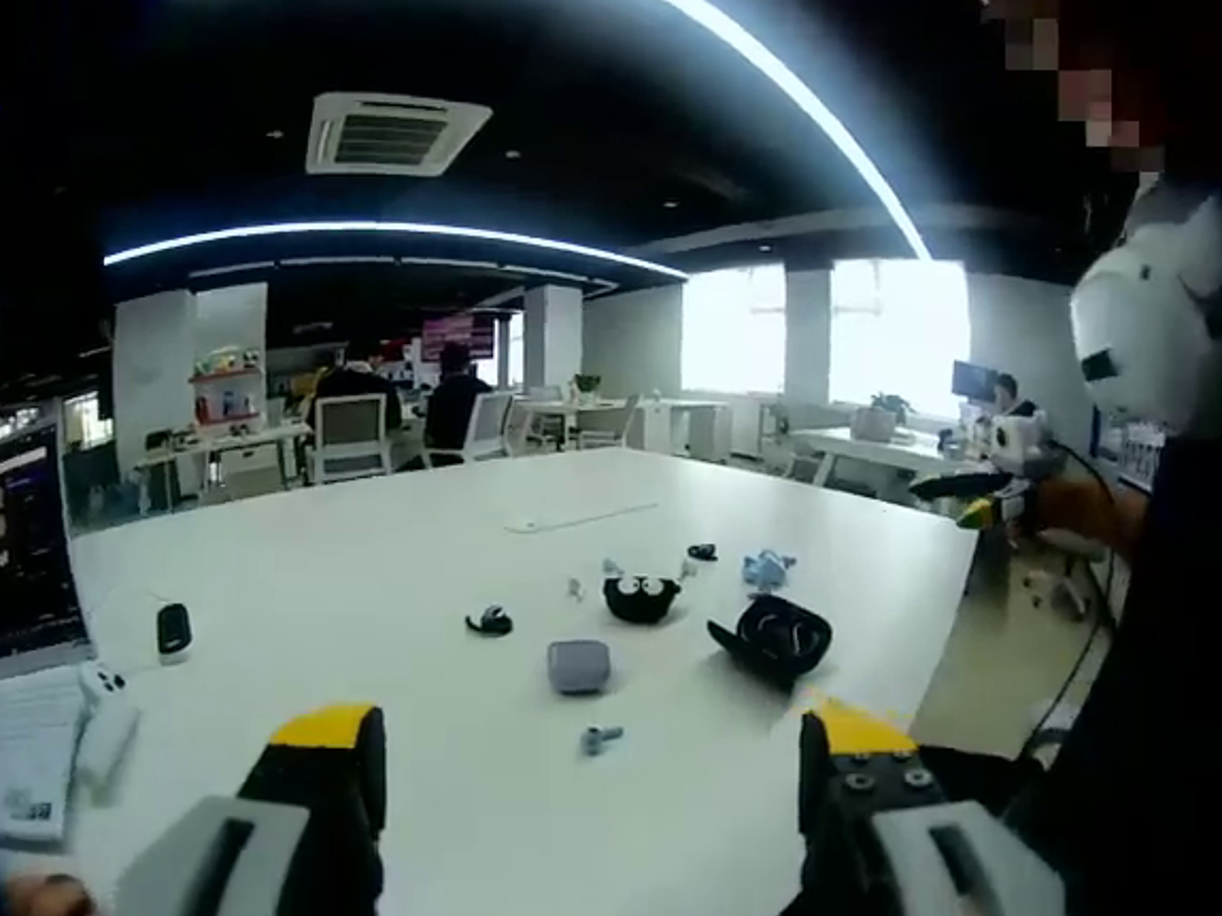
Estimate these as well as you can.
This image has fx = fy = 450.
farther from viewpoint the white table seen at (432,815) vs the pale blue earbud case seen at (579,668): the pale blue earbud case
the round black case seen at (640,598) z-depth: 0.42 m
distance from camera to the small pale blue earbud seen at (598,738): 0.26 m
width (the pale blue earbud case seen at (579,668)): 0.05 m
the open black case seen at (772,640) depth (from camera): 0.35 m
